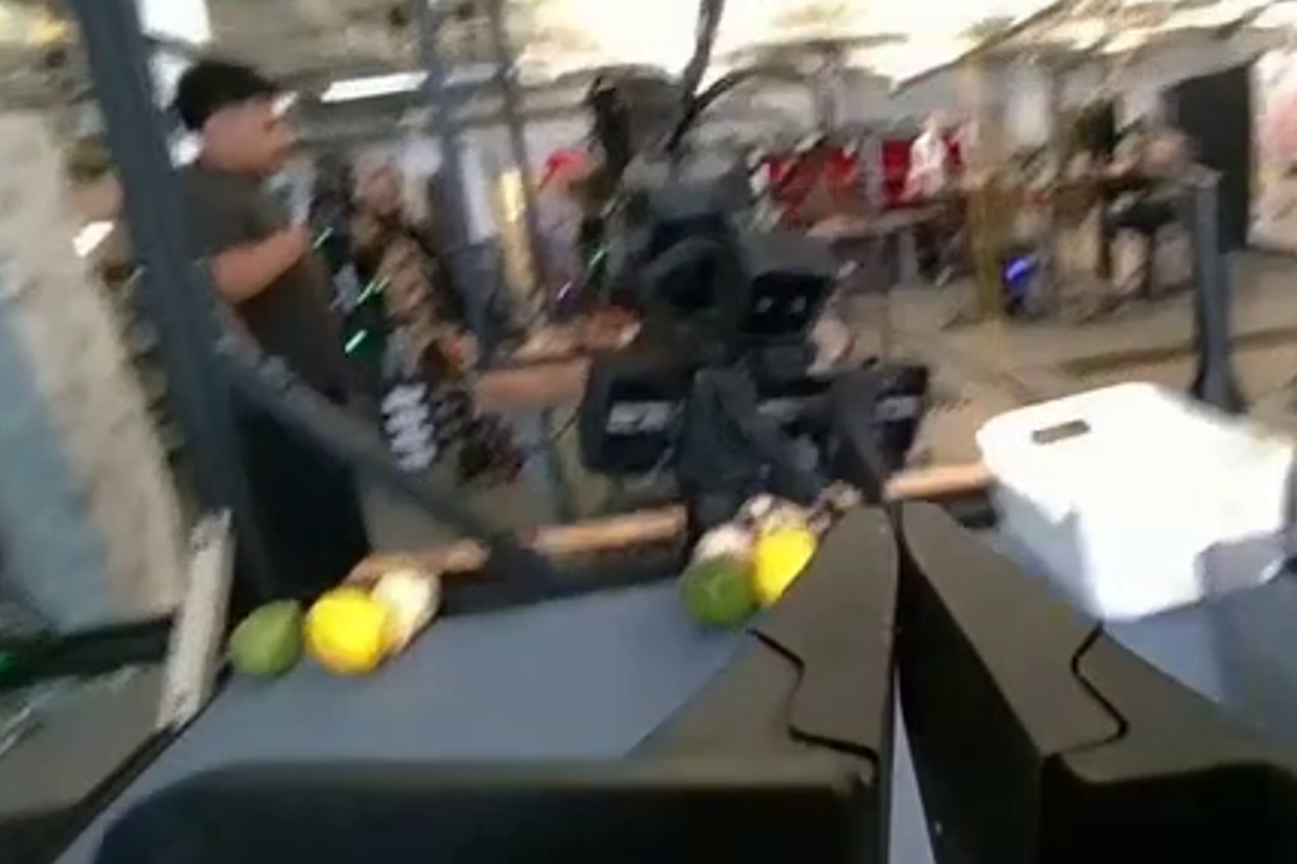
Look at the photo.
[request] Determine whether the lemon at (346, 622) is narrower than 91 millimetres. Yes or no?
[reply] yes
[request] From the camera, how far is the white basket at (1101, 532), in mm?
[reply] The depth is 584 millimetres.
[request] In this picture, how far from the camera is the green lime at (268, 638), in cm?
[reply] Its depth is about 67.5 centimetres.
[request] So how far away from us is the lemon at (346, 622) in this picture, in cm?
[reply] 66.6 centimetres from the camera.
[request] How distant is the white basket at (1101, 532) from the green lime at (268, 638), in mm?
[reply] Straight line: 558 millimetres.
